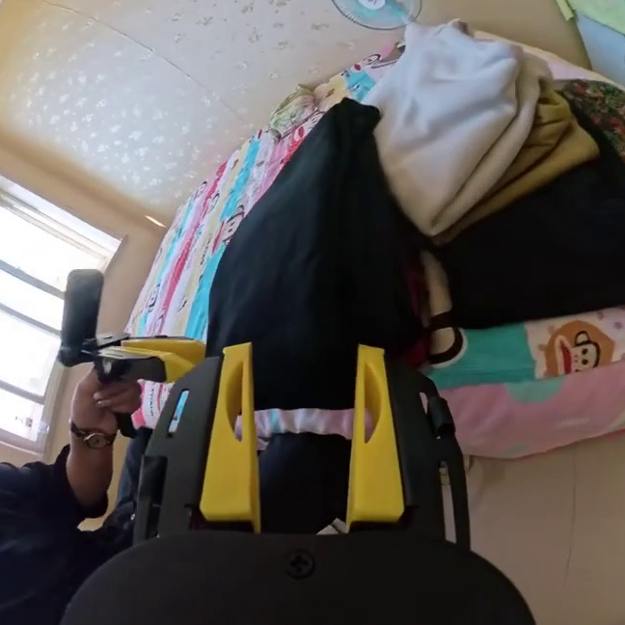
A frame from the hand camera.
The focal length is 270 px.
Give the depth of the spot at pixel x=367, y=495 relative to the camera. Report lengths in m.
about 0.057 m
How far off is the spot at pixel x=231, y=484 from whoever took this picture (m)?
about 0.058 m
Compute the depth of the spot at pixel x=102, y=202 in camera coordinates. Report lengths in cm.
about 165.0 cm
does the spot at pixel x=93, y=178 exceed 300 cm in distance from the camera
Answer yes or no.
no
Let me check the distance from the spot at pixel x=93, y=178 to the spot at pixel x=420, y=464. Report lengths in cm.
about 243.9 cm
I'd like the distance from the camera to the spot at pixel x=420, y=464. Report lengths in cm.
about 6.5 cm
